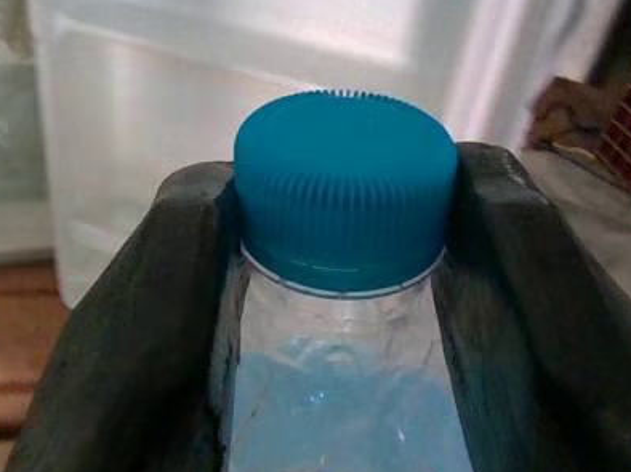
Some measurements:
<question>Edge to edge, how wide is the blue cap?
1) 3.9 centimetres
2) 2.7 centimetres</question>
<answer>2</answer>
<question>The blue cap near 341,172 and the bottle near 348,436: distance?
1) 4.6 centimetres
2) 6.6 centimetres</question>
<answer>1</answer>
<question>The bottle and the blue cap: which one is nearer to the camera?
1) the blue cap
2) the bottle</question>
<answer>1</answer>
